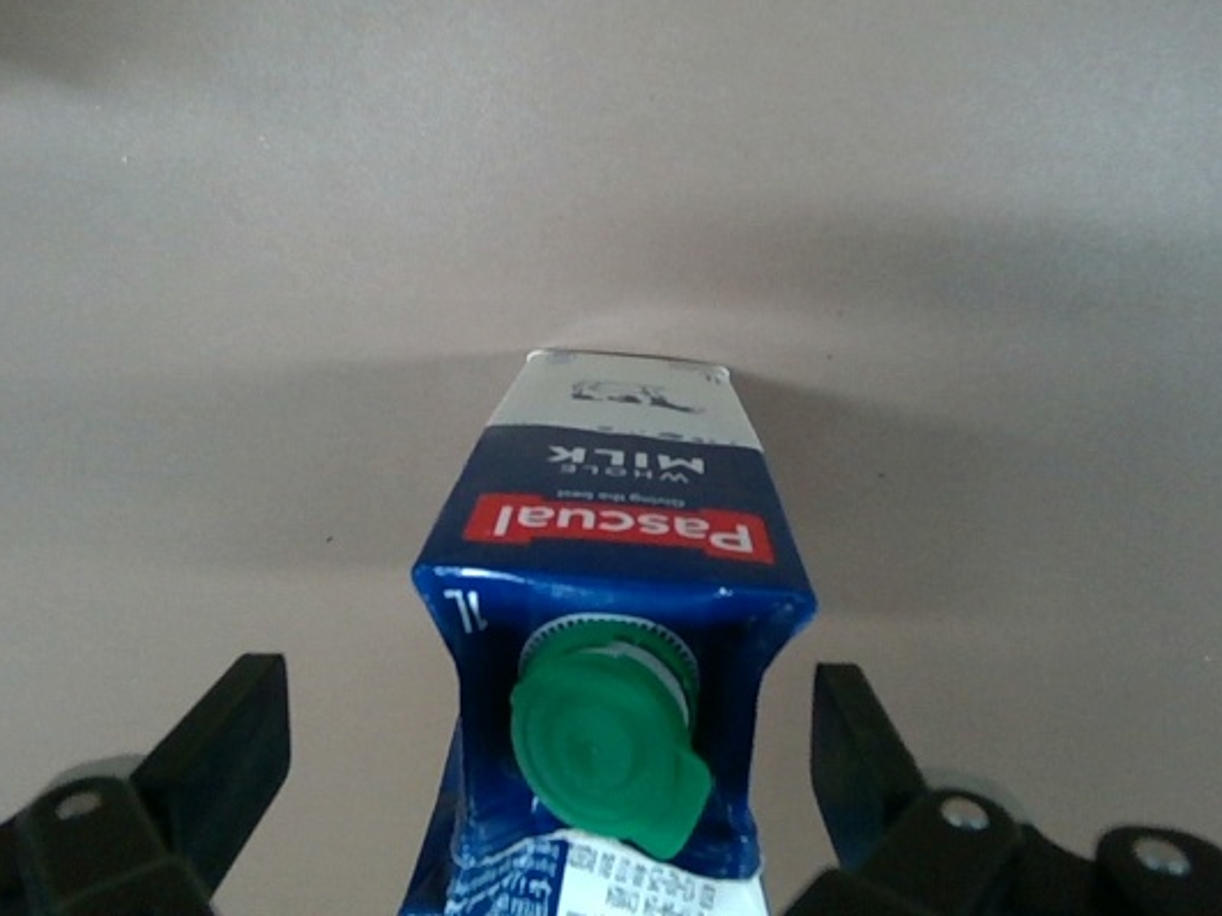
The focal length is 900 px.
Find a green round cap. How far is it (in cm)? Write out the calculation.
Position in the image: (608, 684)
Edges: (611, 617), (611, 836)
Size in pixels = 836 - 617 = 219 px
True size: about 3.3 cm
Depth = focal length * true size / size in pixels = 900 * 3.3 / 219 = 13.6 cm
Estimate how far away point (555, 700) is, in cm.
13.5
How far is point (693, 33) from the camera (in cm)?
30.6
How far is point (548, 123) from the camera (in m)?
0.314
